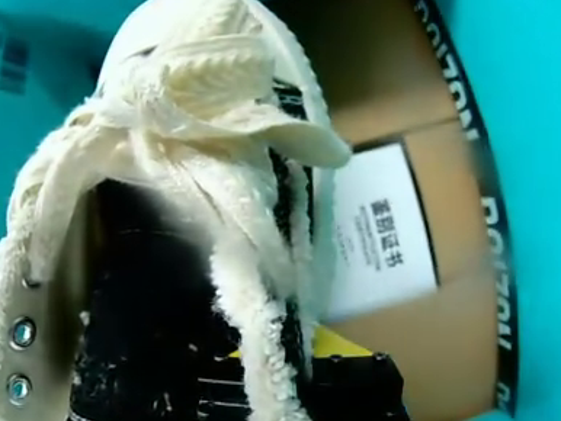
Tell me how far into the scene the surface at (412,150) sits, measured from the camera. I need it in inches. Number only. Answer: 7.6
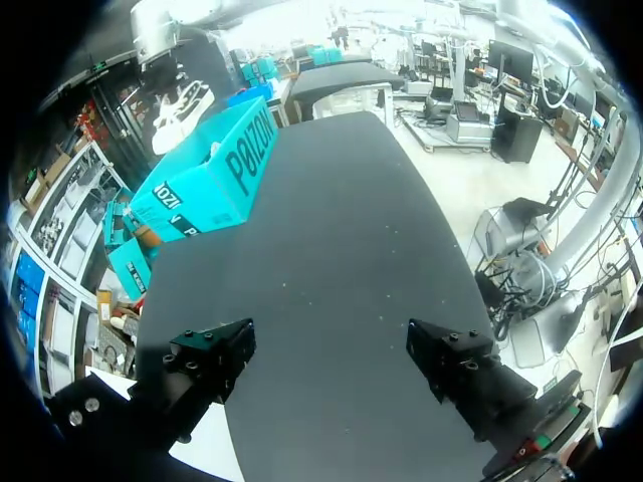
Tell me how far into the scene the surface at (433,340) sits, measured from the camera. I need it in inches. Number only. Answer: 3.2
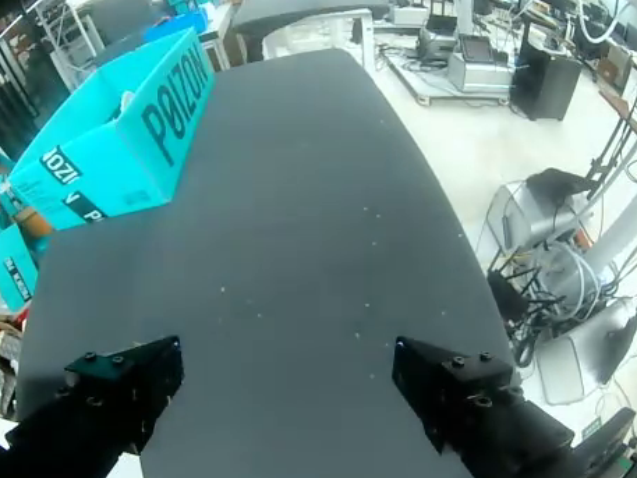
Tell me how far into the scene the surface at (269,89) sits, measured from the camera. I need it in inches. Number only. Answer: 21.1
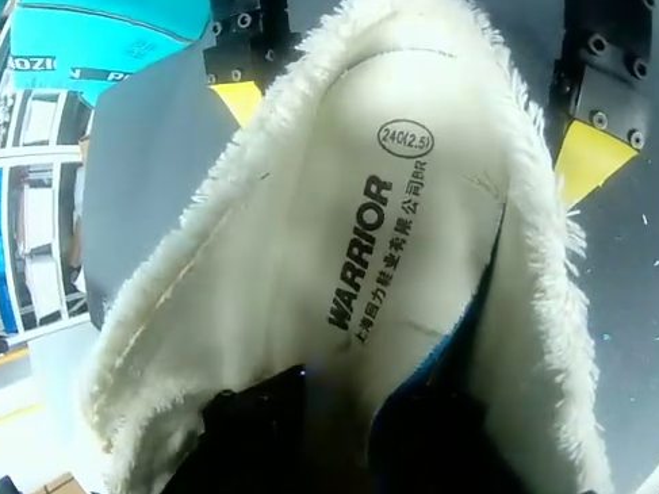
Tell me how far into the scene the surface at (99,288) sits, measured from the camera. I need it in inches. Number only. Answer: 11.7
